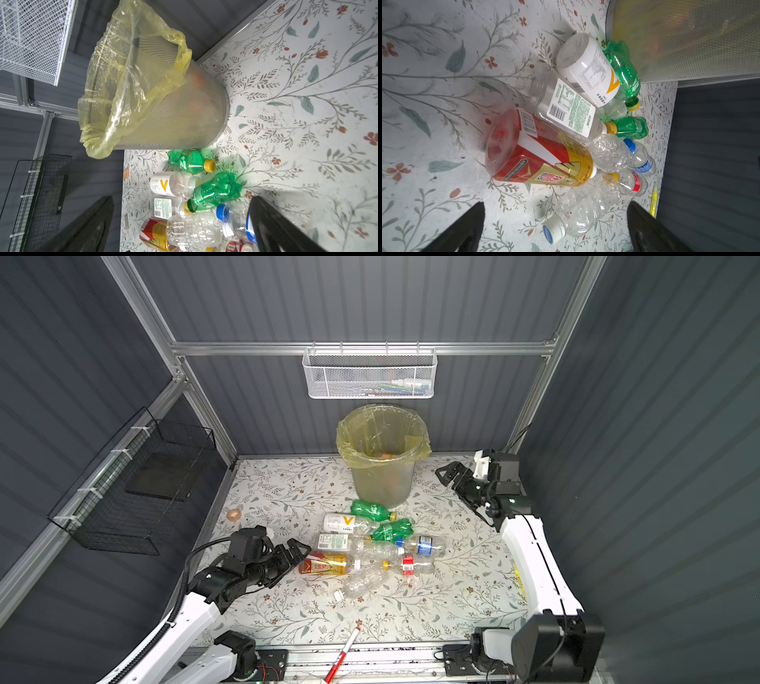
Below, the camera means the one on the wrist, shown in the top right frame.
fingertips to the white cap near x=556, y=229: 0.140 m
